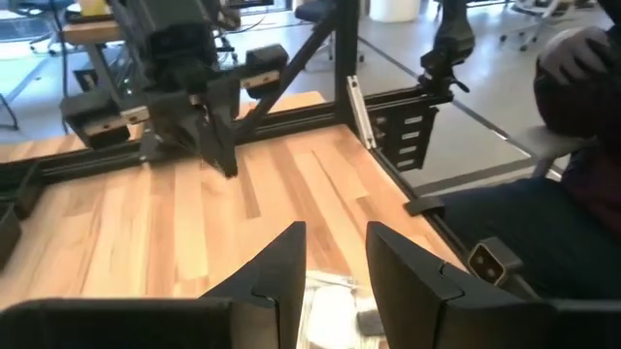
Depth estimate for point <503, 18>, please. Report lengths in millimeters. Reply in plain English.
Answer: 4516mm from the camera.
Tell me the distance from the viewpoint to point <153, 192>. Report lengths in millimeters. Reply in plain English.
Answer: It's about 547mm away.
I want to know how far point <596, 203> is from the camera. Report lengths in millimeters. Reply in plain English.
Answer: It's about 642mm away.
